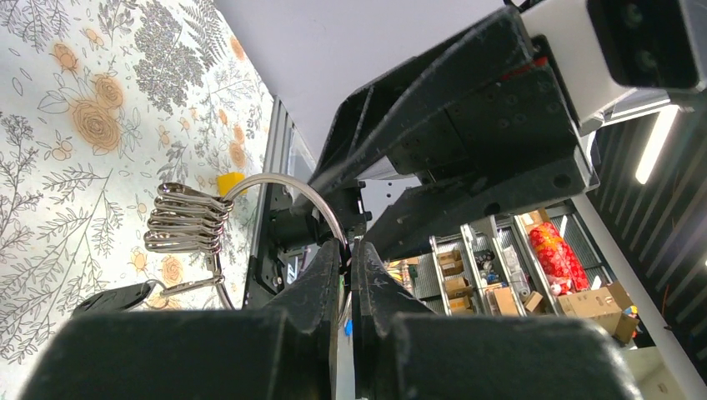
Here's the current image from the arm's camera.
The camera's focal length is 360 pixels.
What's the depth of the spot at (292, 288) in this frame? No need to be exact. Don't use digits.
nine centimetres

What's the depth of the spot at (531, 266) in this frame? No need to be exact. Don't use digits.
three hundred ninety-five centimetres

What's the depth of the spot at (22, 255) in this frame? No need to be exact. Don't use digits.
twenty-two centimetres

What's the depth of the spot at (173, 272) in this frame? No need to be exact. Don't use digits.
thirty-four centimetres

